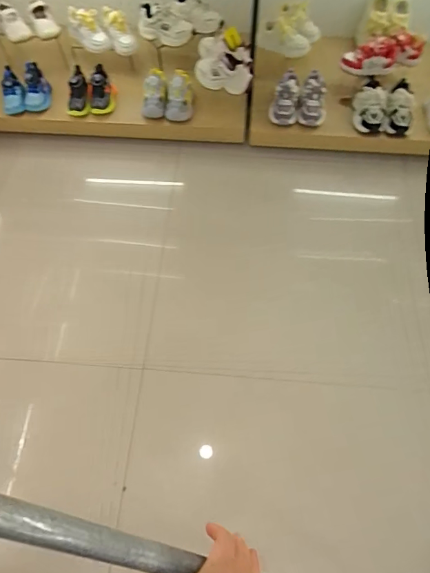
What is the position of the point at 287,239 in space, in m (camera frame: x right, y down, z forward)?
(0.392, -0.257, 2.164)

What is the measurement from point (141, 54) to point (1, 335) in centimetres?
105.2

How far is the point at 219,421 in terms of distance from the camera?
1055 millimetres

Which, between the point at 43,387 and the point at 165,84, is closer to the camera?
the point at 43,387

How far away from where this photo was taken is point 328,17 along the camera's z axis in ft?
4.71

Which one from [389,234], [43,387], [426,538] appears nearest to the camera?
[426,538]

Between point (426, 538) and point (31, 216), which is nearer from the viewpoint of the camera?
point (426, 538)

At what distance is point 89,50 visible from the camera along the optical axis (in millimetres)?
1425

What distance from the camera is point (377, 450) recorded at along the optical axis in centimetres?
98.1

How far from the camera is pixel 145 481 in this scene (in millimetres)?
1014

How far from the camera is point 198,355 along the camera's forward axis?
111.1 cm

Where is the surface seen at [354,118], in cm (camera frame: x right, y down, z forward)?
(45.0, -54.4, 128.2)

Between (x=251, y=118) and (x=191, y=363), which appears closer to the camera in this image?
(x=191, y=363)

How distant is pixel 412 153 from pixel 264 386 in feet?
3.02

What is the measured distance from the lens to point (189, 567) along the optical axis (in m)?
0.37

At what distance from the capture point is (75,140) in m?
1.43

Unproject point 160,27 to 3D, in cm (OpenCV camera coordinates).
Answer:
(-18.3, -86.7, 133.0)

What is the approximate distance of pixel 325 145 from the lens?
4.311ft

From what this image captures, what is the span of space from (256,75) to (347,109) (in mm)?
330

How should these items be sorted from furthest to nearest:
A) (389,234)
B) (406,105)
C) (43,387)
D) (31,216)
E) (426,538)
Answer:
1. (389,234)
2. (31,216)
3. (406,105)
4. (43,387)
5. (426,538)

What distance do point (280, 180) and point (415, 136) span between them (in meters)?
0.51

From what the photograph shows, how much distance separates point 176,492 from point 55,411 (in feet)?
1.26

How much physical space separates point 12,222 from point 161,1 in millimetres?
978
